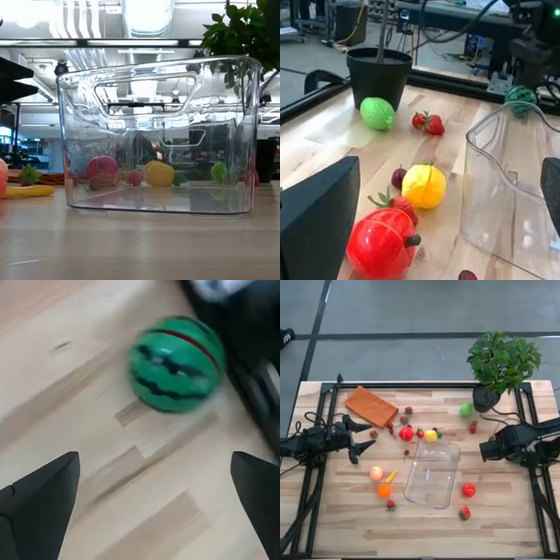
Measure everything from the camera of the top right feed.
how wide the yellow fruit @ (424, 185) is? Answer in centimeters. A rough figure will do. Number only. 5
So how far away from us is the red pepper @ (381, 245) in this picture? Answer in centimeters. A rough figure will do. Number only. 26
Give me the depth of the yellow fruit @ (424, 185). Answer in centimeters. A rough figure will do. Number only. 36
